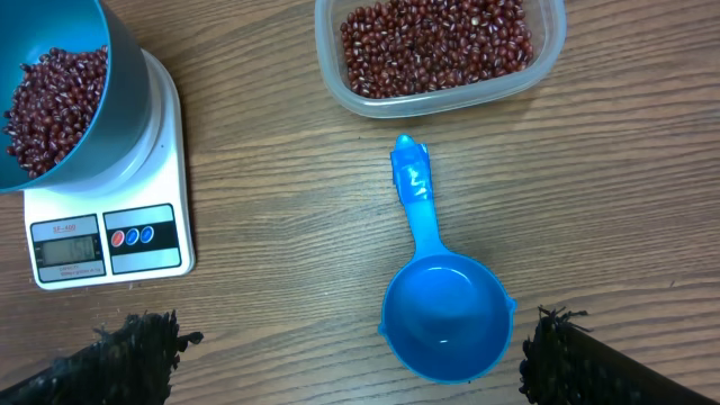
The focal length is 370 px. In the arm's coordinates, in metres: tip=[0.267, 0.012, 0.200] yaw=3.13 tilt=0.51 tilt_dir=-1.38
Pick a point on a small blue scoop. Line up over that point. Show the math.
Small blue scoop: pixel (448, 305)
Going straight down, the gripper lands at: (386, 261)
Error right in the image ~ 0.047 m
Error up in the image ~ -0.030 m
Image right, in the arm's axes = (cos(yaw), sin(yaw)) = (cos(3.13), sin(3.13)) = (-1.000, 0.012)
Image up, in the arm's axes = (-sin(yaw), cos(yaw)) = (-0.012, -1.000)
Move = error right * image right + error up * image up = 0.047 * (-1.000, 0.012) + (-0.030) * (-0.012, -1.000) = (-0.047, 0.031) m
Target = tip + move = (0.267, 0.012) + (-0.047, 0.031) = (0.220, 0.043) m
Distance to move = sqrt((-0.047)**2 + 0.031**2) = 0.056 m
Lined up already (within 0.02 m)? 0.056 >= 0.02, so no
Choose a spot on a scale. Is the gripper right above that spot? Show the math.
Scale: pixel (106, 221)
Going straight down, the gripper lands at: (386, 261)
Error right in the image ~ -0.247 m
Error up in the image ~ 0.032 m
Image right, in the arm's axes = (cos(yaw), sin(yaw)) = (cos(3.13), sin(3.13)) = (-1.000, 0.012)
Image up, in the arm's axes = (-sin(yaw), cos(yaw)) = (-0.012, -1.000)
Move = error right * image right + error up * image up = -0.247 * (-1.000, 0.012) + 0.032 * (-0.012, -1.000) = (0.247, -0.035) m
Target = tip + move = (0.267, 0.012) + (0.247, -0.035) = (0.514, -0.023) m
Distance to move = sqrt(0.247**2 + (-0.035)**2) = 0.249 m
Lined up (within 0.02 m)? 0.249 >= 0.02, so no
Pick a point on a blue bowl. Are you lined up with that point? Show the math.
Blue bowl: pixel (75, 26)
Going straight down, the gripper lands at: (386, 261)
Error right in the image ~ -0.258 m
Error up in the image ~ 0.194 m
Image right, in the arm's axes = (cos(yaw), sin(yaw)) = (cos(3.13), sin(3.13)) = (-1.000, 0.012)
Image up, in the arm's axes = (-sin(yaw), cos(yaw)) = (-0.012, -1.000)
Move = error right * image right + error up * image up = -0.258 * (-1.000, 0.012) + 0.194 * (-0.012, -1.000) = (0.256, -0.197) m
Target = tip + move = (0.267, 0.012) + (0.256, -0.197) = (0.523, -0.185) m
Distance to move = sqrt(0.256**2 + (-0.197)**2) = 0.323 m
Lined up (within 0.02 m)? 0.323 >= 0.02, so no
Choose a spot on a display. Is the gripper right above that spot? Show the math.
Display: pixel (65, 251)
Going straight down, the gripper lands at: (386, 261)
Error right in the image ~ -0.288 m
Error up in the image ~ 0.005 m
Image right, in the arm's axes = (cos(yaw), sin(yaw)) = (cos(3.13), sin(3.13)) = (-1.000, 0.012)
Image up, in the arm's axes = (-sin(yaw), cos(yaw)) = (-0.012, -1.000)
Move = error right * image right + error up * image up = -0.288 * (-1.000, 0.012) + 0.005 * (-0.012, -1.000) = (0.288, -0.008) m
Target = tip + move = (0.267, 0.012) + (0.288, -0.008) = (0.555, 0.004) m
Distance to move = sqrt(0.288**2 + (-0.008)**2) = 0.288 m
Lined up (within 0.02 m)? 0.288 >= 0.02, so no
